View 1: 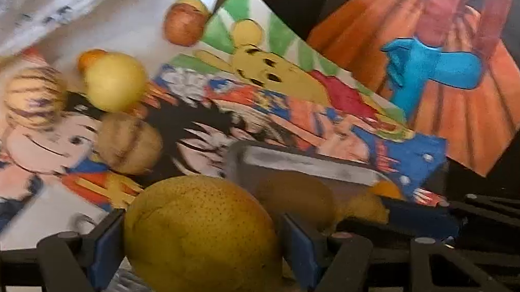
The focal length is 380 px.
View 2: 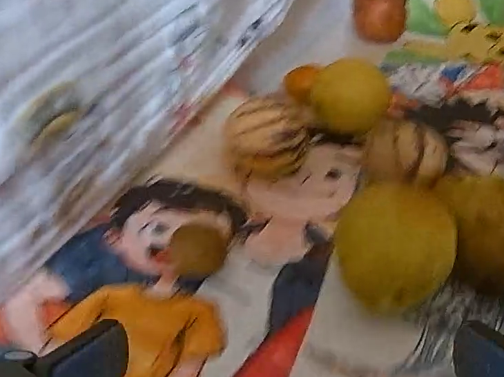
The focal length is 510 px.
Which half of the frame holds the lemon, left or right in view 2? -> right
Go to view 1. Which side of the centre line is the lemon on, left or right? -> left
